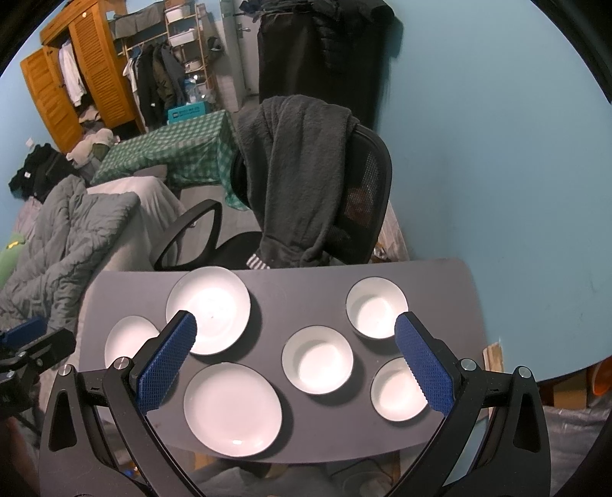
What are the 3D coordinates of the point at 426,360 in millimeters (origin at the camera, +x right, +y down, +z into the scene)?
(49, 43, 73)

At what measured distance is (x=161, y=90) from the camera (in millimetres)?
1393

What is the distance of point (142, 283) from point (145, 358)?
49.1 cm

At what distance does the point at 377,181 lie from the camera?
42.4cm

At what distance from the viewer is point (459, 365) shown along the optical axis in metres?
0.061

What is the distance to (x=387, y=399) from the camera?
319mm

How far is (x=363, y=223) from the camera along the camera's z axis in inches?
19.67

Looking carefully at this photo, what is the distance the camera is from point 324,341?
37.4 cm

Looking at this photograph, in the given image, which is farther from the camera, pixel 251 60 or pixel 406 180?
pixel 251 60

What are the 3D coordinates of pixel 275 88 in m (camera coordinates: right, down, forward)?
(-0.088, -0.661, 0.814)

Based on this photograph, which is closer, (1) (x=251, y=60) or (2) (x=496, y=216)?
(2) (x=496, y=216)

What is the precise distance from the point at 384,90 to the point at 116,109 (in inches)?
86.84

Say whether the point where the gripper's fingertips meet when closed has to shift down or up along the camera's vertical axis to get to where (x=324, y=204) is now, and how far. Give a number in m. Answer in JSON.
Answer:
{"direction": "up", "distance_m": 0.138}

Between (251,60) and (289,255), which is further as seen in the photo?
(251,60)

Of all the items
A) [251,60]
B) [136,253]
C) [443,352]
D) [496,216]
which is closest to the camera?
[443,352]

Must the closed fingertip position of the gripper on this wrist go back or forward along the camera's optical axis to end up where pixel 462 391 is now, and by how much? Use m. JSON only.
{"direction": "back", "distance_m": 0.079}

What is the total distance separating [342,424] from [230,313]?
28.2 centimetres

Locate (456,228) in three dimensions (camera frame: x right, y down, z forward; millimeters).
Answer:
(399, -50, 494)

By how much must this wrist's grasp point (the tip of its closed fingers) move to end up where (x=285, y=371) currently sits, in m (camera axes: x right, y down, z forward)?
(-0.019, 0.149, 0.191)

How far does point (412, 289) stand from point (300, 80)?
83.7 cm

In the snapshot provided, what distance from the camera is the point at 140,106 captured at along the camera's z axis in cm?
144.2

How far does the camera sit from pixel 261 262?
705mm

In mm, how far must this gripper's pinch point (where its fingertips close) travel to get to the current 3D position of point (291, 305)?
305

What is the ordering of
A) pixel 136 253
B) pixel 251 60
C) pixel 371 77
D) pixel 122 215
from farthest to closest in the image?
1. pixel 251 60
2. pixel 136 253
3. pixel 122 215
4. pixel 371 77

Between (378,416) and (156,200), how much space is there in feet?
4.238

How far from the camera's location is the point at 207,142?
51.32 inches

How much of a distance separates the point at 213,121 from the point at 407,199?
1.370 metres
